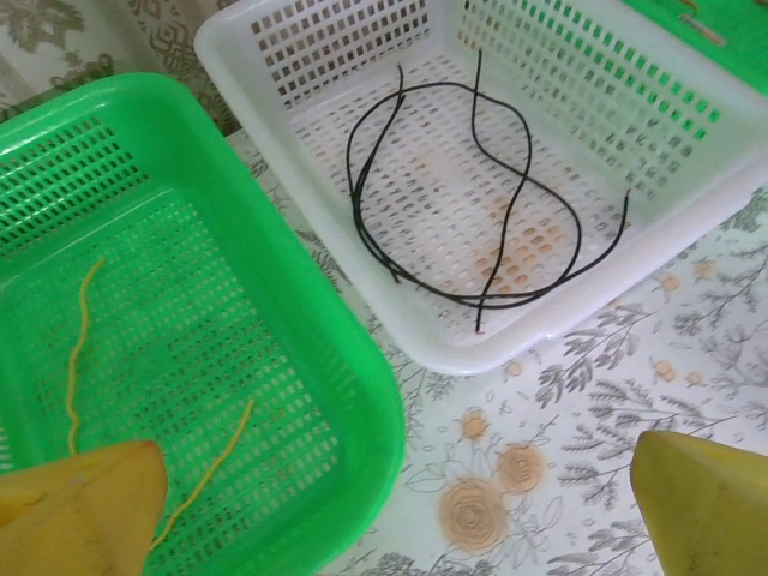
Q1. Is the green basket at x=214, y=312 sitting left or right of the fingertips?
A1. left

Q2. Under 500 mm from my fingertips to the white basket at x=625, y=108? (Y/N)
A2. Y

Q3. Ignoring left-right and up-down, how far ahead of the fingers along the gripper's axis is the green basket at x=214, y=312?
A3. 247 mm

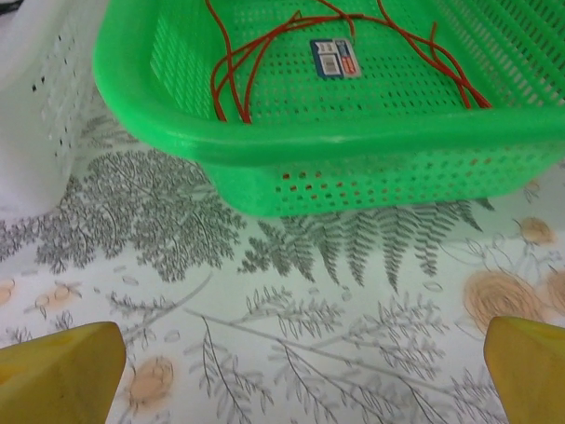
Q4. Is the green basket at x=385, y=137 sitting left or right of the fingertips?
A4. right

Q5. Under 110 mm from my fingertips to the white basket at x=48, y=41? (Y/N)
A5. N

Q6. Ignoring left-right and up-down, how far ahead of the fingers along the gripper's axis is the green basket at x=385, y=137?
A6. 45 mm

